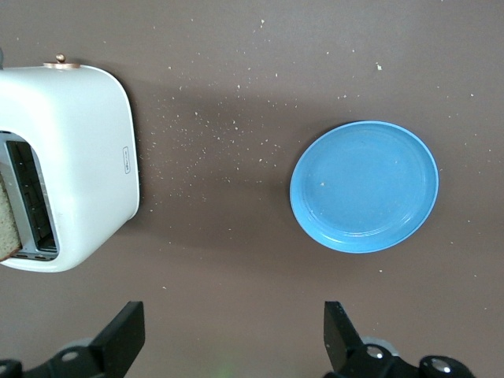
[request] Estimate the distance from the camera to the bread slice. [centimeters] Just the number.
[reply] 32.9
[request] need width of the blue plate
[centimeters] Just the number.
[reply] 19.8
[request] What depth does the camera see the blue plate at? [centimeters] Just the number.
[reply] 43.4
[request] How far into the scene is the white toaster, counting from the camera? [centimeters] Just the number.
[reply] 30.9
